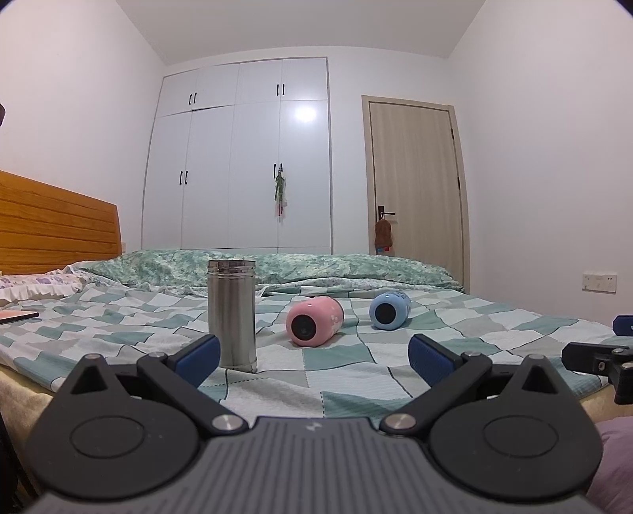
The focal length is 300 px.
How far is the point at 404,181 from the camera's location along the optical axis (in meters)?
2.444

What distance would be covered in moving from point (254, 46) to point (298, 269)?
261.4 centimetres

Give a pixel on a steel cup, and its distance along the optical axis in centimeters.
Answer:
[232,314], 34.9 centimeters

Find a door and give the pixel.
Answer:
(415, 190)

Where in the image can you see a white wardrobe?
[237,166]

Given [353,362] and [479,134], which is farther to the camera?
[479,134]

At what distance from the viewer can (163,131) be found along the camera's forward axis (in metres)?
2.446

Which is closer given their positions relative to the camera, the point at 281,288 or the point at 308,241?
the point at 281,288

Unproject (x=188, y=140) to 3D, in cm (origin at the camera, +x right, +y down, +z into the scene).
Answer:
(-120.4, -117.1, 244.5)

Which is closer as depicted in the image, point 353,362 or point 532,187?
point 353,362

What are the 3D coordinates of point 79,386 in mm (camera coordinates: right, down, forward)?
(-74, 38, 65)

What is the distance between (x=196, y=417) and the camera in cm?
6.1

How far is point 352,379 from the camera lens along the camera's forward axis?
13.20 inches

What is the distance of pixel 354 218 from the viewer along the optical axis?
96.19 inches

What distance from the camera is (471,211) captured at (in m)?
2.445

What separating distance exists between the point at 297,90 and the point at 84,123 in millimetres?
1897

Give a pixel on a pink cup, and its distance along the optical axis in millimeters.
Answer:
[315, 321], 496 millimeters

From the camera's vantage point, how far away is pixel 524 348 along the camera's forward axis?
362mm

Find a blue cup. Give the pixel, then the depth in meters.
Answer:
[390,310], 0.616 meters

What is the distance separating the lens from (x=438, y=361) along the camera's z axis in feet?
0.354

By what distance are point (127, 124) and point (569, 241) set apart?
11.226 ft

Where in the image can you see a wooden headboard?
(55,229)

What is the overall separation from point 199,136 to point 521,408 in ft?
9.596
